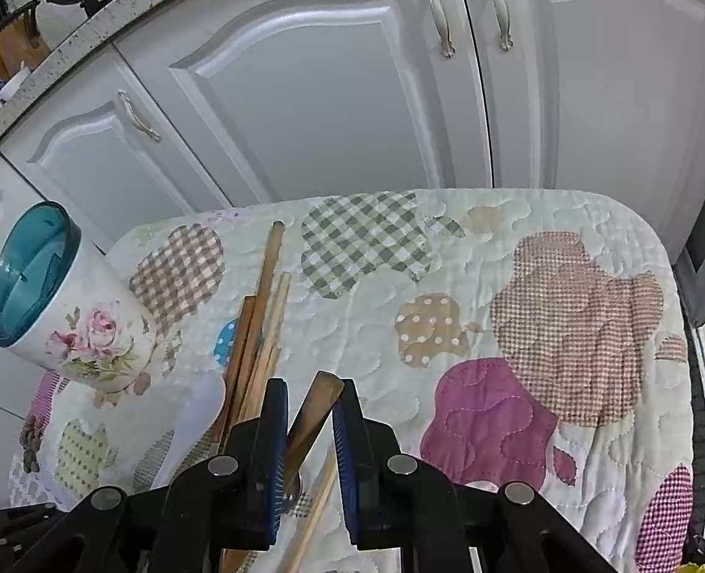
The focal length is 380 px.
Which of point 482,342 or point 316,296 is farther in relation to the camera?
point 316,296

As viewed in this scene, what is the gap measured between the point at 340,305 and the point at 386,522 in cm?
19.6

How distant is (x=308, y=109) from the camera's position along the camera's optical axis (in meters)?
0.470

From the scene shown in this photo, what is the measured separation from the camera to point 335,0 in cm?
33.7

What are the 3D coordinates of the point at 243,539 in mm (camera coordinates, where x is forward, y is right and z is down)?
(62, -20, 51)

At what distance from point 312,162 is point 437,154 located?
7.22 inches

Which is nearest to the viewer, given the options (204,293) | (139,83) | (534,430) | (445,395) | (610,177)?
(534,430)

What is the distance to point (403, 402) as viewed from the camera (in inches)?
8.23

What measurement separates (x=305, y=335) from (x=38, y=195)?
79.8cm

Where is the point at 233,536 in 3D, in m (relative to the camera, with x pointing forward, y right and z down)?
(0.062, -0.022, 0.050)

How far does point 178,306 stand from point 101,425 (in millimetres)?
130

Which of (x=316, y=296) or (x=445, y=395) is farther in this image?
(x=316, y=296)

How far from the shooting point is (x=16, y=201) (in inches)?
22.36

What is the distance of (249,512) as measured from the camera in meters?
0.066

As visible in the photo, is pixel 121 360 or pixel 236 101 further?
pixel 236 101

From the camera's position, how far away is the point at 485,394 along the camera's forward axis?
0.197 m

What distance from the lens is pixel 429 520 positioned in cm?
6.2

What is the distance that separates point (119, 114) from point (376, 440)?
60.9cm

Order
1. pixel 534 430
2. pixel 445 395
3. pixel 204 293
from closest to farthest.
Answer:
pixel 534 430 → pixel 445 395 → pixel 204 293

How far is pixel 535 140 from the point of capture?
46.1cm

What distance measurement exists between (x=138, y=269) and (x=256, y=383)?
0.735 feet

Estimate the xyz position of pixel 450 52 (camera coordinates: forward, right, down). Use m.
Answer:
(0.375, 0.122, -0.270)

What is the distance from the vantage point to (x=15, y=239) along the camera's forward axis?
23.5cm
